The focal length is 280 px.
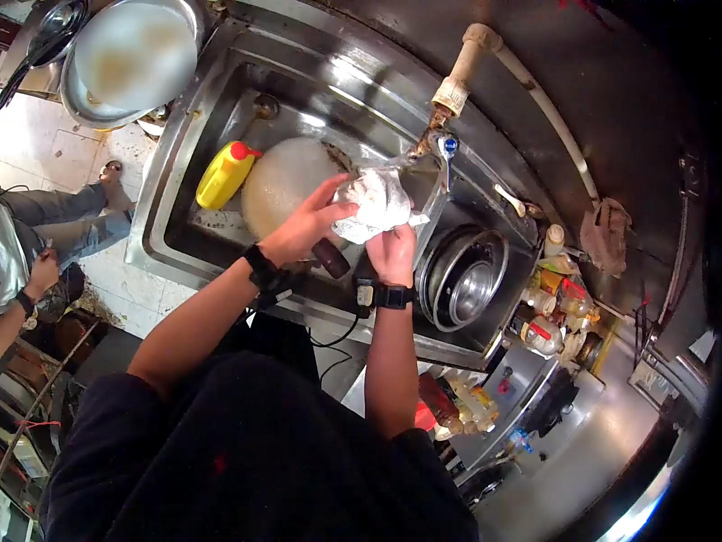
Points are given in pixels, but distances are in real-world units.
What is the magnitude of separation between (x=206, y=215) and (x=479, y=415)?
968mm

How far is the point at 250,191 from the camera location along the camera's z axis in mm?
509

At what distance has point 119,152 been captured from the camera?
78.9 cm

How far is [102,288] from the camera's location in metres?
0.941

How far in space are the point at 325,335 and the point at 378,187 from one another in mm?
472

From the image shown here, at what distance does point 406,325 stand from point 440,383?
51.0 centimetres

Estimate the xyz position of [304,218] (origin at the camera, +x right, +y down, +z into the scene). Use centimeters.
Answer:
(-7.0, -6.6, 34.0)

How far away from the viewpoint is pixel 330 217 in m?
0.338

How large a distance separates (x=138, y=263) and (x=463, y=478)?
233.2 cm

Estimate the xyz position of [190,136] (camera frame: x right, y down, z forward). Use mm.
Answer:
(-300, -252, 394)

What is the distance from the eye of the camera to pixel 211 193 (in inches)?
16.45

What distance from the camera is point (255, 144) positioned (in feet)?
2.004

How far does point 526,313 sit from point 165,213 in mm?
1023

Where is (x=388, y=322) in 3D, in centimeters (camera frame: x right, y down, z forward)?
(4.4, 7.9, 42.9)

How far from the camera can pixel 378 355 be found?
1.409 feet

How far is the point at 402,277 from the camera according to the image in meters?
0.425

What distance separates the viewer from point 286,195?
52.2cm
